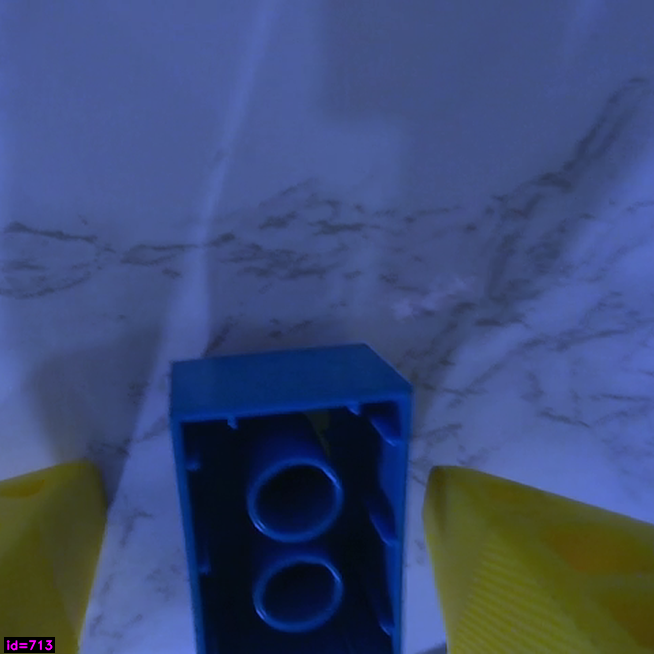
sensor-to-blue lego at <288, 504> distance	8 cm
